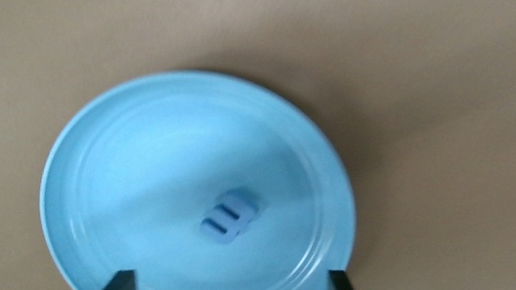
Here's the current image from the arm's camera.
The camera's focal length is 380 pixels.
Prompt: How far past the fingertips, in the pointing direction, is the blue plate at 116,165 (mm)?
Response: 84 millimeters

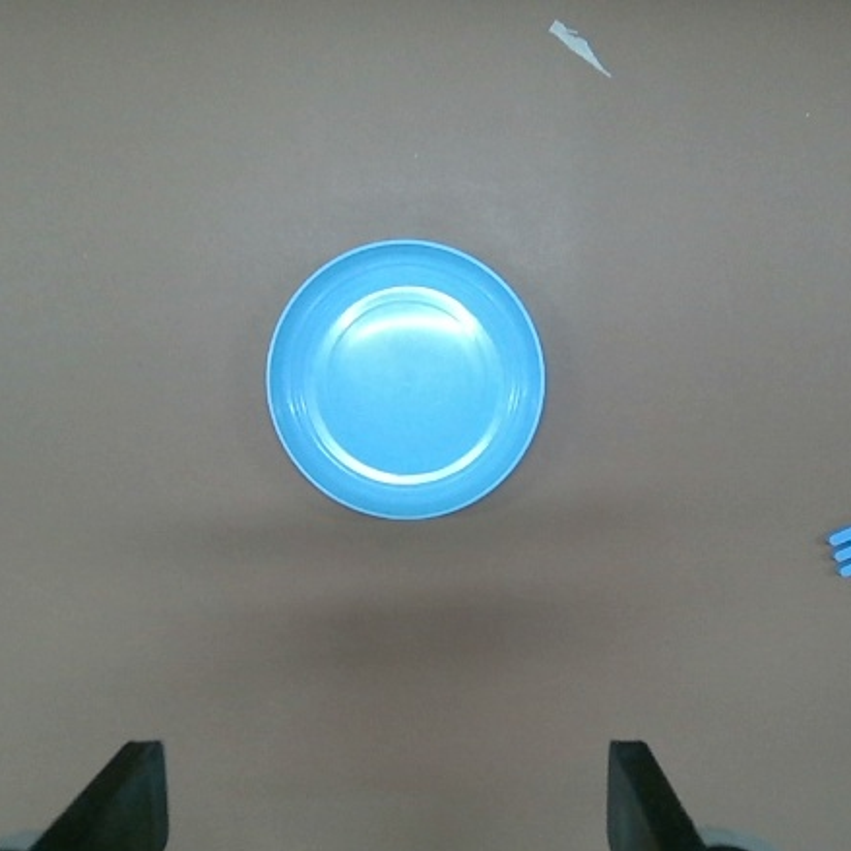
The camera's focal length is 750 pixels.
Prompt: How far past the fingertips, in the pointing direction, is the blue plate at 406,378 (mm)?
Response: 397 millimeters

